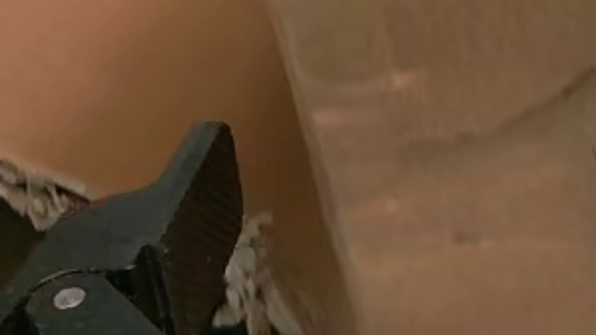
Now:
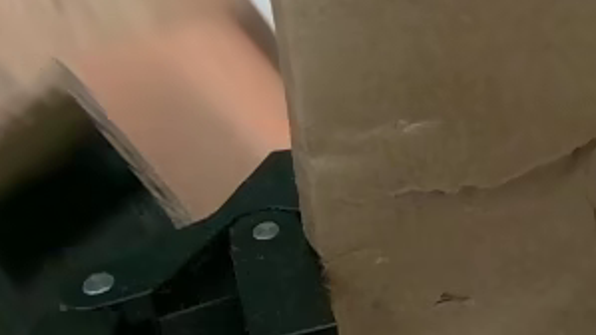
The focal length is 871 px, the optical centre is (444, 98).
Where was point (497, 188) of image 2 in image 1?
moved
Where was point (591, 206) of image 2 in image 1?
moved
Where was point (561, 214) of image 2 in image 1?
moved
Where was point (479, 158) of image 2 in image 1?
moved
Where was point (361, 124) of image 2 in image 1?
moved
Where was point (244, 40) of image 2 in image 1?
out of view
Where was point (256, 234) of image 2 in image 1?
on the gripper
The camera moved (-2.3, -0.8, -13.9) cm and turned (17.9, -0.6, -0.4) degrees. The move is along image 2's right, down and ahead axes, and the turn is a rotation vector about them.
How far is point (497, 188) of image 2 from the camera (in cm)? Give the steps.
Same point in image 1: it moved, so can't triangulate
Estimated depth ≈ 11.3 cm
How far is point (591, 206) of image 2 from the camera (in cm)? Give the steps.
Same point in image 1: it moved, so can't triangulate
Estimated depth ≈ 11.4 cm
